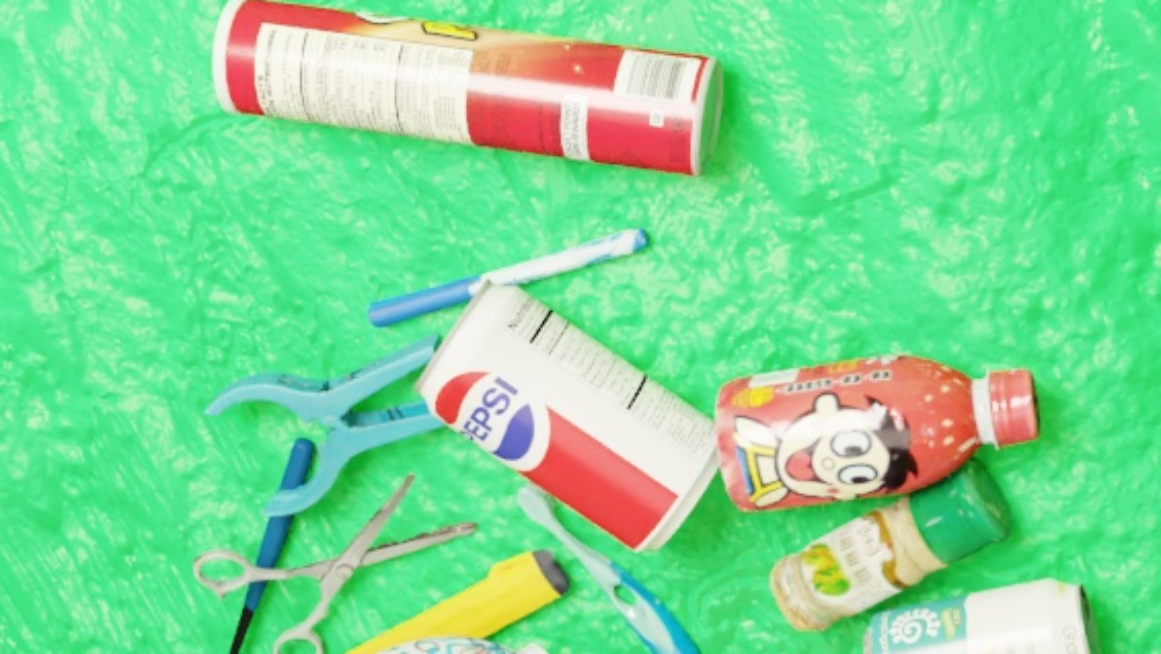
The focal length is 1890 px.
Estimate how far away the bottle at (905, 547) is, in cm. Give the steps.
Edge pixels: (779, 608), (998, 492)
Physical span across the line of sight ≈ 11.5 cm
Apparent span = √((998 - 779)² + (608 - 492)²) = 248 px
Distance = focal length × physical span / apparent span = 1890 × 11.5 / 248 = 87.6 cm
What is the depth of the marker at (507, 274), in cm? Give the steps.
Edge pixels: (369, 318), (648, 237)
Physical span across the line of sight ≈ 13.5 cm
Apparent span = √((648 - 369)² + (318 - 237)²) = 291 px
Distance = focal length × physical span / apparent span = 1890 × 13.5 / 291 = 87.7 cm
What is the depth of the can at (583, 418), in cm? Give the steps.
Edge pixels: (451, 329), (699, 500)
Physical span across the line of sight ≈ 13.8 cm
Apparent span = √((699 - 451)² + (500 - 329)²) = 301 px
Distance = focal length × physical span / apparent span = 1890 × 13.8 / 301 = 86.7 cm
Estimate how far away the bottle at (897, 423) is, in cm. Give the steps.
Edge pixels: (716, 446), (1037, 407)
Physical span across the line of sight ≈ 14.3 cm
Apparent span = √((1037 - 716)² + (446 - 407)²) = 323 px
Distance = focal length × physical span / apparent span = 1890 × 14.3 / 323 = 83.7 cm
